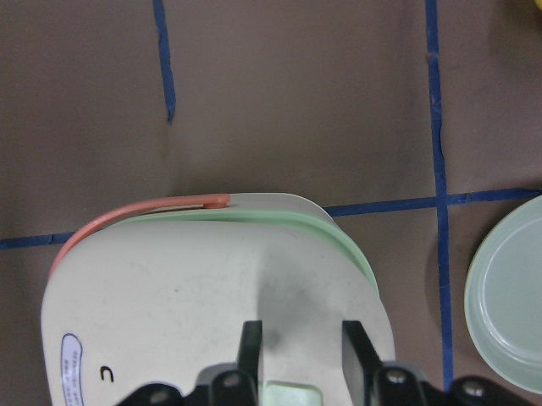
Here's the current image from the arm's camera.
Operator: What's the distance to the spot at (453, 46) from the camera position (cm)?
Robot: It's 35.2 cm away.
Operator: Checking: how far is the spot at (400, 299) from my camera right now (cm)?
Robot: Approximately 38.6 cm.
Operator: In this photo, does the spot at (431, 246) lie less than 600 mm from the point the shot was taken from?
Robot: yes
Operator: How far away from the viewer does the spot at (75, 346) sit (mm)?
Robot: Around 205 mm.
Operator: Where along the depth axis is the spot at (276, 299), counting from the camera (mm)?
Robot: 184 mm, roughly.
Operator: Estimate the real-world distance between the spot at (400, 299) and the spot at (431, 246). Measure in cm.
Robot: roughly 6.1 cm
